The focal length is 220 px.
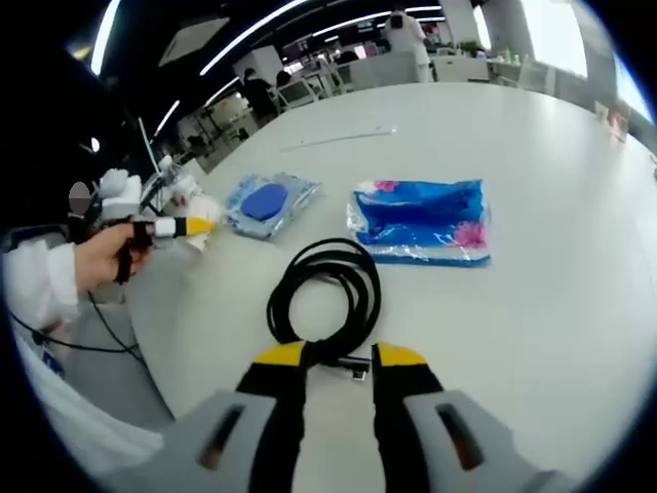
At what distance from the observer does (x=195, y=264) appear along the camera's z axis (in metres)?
0.32

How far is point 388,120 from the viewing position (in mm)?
422

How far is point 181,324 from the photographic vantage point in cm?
24.2

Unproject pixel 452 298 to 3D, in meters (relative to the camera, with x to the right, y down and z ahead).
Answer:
(0.092, 0.039, 0.152)

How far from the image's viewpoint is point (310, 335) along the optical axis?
175 millimetres

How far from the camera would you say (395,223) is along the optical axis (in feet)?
0.68

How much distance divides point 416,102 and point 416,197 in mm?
482

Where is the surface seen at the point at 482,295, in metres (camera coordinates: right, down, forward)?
(0.117, 0.036, 0.142)

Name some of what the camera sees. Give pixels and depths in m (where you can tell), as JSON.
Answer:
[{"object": "blue packet", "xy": [421, 219], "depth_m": 0.195}, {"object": "coiled black cable", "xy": [325, 295]}]

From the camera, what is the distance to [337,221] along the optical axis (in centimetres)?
25.7

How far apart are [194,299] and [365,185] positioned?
289 mm

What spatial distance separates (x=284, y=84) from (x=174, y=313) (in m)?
2.96

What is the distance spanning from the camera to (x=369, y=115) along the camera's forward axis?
1.593 feet

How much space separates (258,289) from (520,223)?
0.976 feet

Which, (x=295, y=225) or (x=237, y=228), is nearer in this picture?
(x=295, y=225)

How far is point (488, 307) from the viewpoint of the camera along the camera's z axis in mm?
134

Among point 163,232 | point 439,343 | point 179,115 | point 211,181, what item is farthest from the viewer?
point 179,115

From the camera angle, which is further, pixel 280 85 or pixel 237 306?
pixel 280 85
